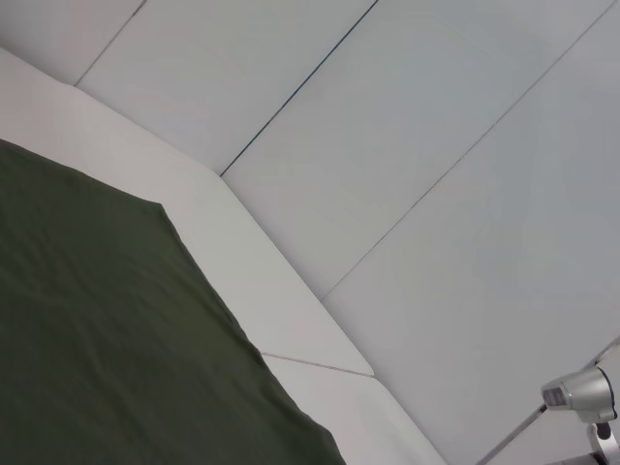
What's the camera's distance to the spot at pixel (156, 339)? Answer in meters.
0.528 meters, roughly.
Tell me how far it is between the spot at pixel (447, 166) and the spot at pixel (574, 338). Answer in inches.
~13.9 inches
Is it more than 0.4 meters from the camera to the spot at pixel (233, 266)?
yes
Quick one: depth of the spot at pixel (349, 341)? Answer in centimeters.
It's about 103.4 centimeters away.
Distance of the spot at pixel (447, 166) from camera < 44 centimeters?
no
